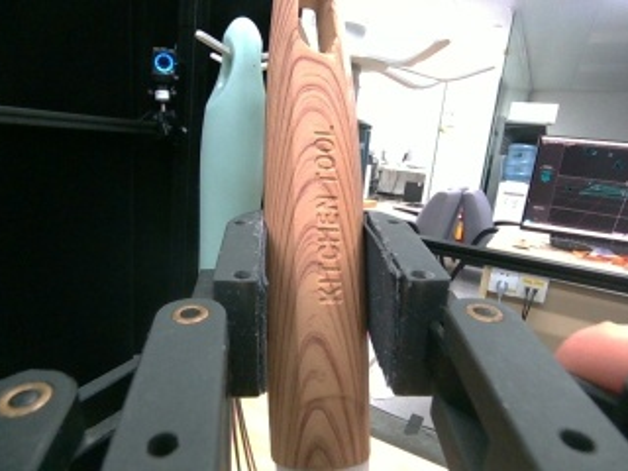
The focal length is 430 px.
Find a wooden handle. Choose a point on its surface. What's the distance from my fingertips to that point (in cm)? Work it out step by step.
Where the fingertips would meet: at (323, 260), depth ≈ 11.2 cm
Wooden handle: at (316, 356), depth ≈ 8.7 cm
Forward = object depth - fingertip depth = 8.7 - 11.2 = -2.5 cm
Right of the fingertips ≈ -0.3 cm
Down from the fingertips ≈ 1.8 cm
Straight-line distance = √(forward² + right² + down²) = √((-2.5)² + (-0.3)² + 1.8²) = 3.1 cm
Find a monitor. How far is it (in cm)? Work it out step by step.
Location: (619, 191)
Edge pixels: (613, 240), (627, 143)
Size in pixels = √((627 - 613)² + (240 - 143)²) = 98 px
Actual size ≈ 34.0 cm
Depth = focal length × actual size / size in pixels = 430 × 34.0 / 98 = 149.2 cm
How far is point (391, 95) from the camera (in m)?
4.80
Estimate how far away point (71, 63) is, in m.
1.10
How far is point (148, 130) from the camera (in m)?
1.31
